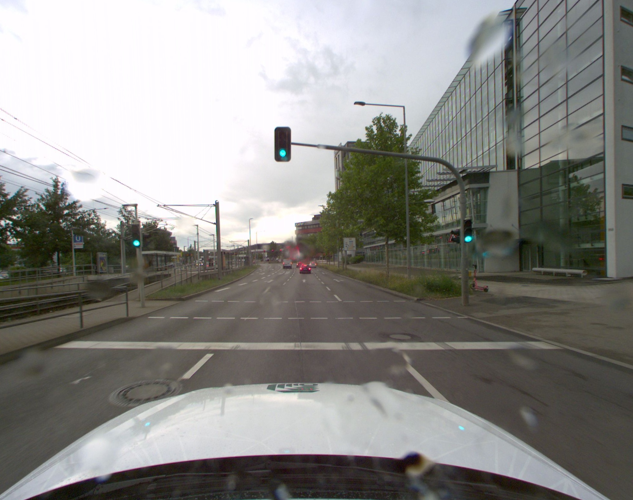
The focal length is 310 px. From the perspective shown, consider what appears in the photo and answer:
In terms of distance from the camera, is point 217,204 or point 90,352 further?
point 217,204

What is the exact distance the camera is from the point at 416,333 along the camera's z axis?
23.3ft

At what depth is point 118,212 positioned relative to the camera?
6215 cm

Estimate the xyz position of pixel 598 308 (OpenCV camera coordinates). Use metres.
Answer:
(7.67, 1.61, 9.28)

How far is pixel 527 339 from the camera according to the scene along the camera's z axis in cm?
668

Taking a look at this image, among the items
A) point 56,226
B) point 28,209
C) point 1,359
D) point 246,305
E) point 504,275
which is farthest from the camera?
point 56,226

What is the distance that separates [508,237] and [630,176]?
765 cm

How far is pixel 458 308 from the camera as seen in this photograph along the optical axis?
35.3ft

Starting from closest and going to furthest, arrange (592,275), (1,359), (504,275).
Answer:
(1,359) → (592,275) → (504,275)

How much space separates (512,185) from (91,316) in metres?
32.3

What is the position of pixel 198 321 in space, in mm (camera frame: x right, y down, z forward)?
(-3326, 1970, 8344)

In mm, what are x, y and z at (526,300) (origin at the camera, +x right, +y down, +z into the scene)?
(7249, 1763, 11561)

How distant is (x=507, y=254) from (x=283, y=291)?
21982 mm

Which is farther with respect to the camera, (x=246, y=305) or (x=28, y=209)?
(x=28, y=209)

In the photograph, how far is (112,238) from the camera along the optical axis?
53.0 m

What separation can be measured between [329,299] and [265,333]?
751 centimetres

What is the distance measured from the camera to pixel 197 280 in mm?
22387

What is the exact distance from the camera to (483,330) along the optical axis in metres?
7.59

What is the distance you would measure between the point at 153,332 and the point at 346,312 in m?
5.86

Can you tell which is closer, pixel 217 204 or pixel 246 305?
pixel 246 305

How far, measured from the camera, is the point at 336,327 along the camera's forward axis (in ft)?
25.3

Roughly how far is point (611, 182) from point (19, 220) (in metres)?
49.5

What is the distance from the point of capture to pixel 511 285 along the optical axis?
662 inches
